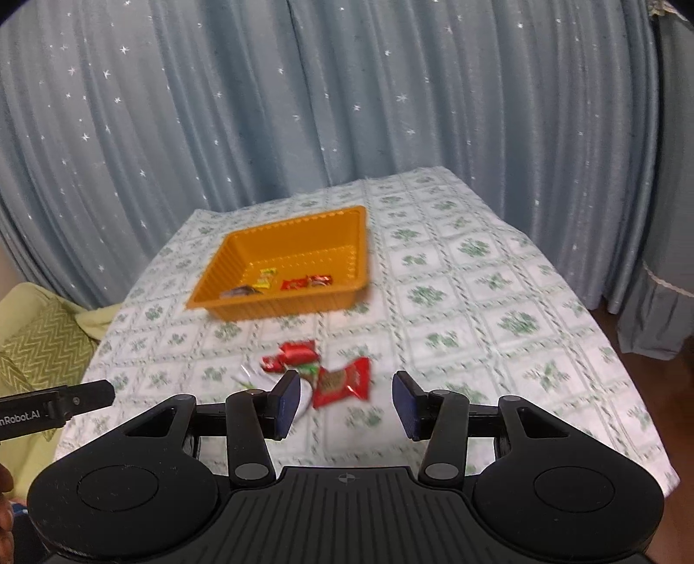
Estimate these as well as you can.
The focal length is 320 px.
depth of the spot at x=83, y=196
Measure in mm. 867 mm
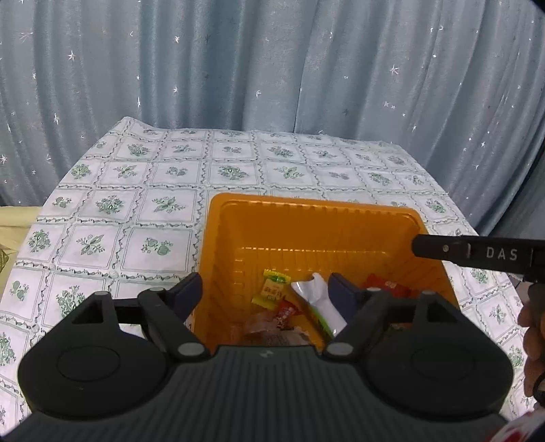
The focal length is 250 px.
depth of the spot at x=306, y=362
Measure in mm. 55 mm
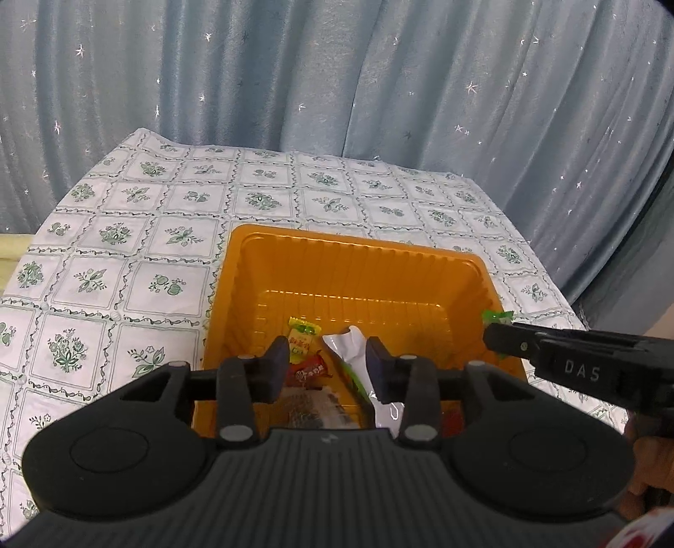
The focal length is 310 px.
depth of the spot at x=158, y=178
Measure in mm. 436 mm
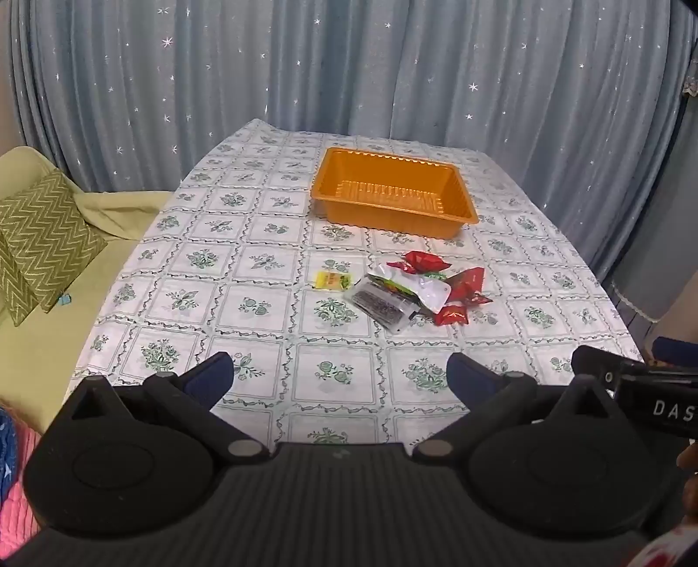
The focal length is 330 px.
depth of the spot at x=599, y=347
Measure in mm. 369 mm
